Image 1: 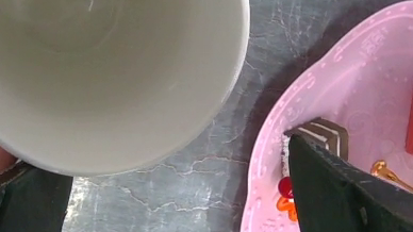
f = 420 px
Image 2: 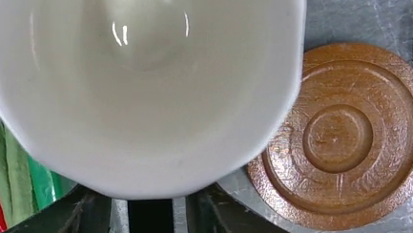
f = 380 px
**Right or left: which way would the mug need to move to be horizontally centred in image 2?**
Right.

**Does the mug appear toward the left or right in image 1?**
Left.

